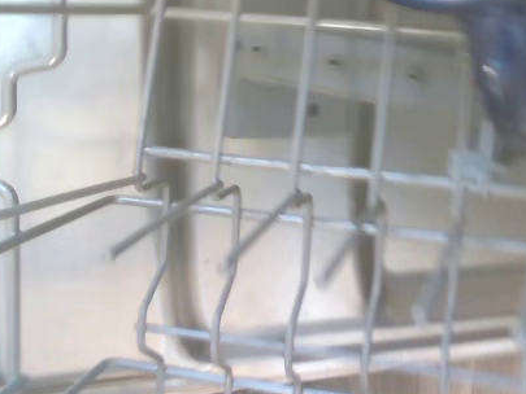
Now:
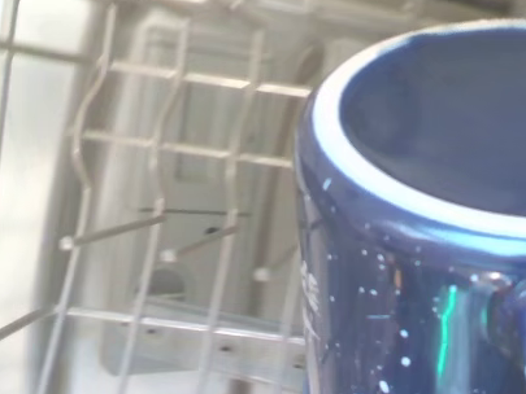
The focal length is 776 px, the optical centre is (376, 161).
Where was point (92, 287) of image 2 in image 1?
[200, 46]
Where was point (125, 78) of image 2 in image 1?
out of view
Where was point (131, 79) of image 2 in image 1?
out of view
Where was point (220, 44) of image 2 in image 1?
out of view
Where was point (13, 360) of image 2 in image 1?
[132, 122]
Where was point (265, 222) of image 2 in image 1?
out of view
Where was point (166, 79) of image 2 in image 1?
out of view
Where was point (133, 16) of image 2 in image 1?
out of view
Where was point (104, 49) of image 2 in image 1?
out of view
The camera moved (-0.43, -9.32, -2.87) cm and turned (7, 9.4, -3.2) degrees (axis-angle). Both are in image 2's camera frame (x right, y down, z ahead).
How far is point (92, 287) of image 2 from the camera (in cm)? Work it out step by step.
Match in image 1: (200, 46)
Lens distortion: small
With the camera's turn undone = (200, 46) rotated by (-7, -9.4, 3.2) degrees = (67, 125)
Disparity in y = 125 − 287 = -162 px
Pixels from centre = 125 − 161 = -36 px
Depth = (focal length × move down − pixels from centre × move ahead) / disparity = (776 × (-9.32) − (-36) × (-2.87)) / (-162) = (-7232.32 − 103.32) / (-162) = -7335.64 / (-162) = 45.3 cm
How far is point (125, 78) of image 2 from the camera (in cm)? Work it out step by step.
Match in image 1: out of view, so can't triangulate
Depth ≈ 44.9 cm
